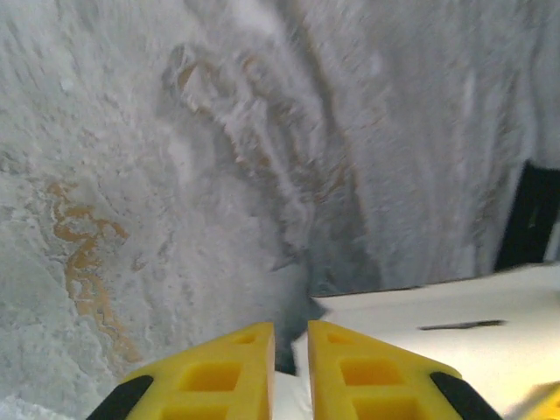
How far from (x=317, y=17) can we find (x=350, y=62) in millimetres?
28

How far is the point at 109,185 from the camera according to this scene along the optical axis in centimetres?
10.9

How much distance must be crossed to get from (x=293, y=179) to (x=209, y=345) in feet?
0.31

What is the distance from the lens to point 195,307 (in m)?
0.14

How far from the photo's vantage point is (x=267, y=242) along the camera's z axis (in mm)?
156

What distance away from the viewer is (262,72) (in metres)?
0.14

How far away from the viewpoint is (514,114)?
0.32m

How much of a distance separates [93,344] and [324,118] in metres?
0.13

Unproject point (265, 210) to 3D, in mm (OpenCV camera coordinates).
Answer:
(-8, 0, 151)

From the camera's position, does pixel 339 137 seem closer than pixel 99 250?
No

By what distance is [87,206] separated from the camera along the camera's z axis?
10.6 cm

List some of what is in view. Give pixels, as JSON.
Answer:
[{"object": "paper box", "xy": [437, 350]}]

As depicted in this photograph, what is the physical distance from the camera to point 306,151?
6.27 inches

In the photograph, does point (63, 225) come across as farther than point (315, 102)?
No

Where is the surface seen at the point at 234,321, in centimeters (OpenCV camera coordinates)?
(-2.2, 5.0, 15.3)

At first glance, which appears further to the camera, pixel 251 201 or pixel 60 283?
pixel 251 201

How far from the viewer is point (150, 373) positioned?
2.55 inches

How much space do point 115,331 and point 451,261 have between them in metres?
0.27
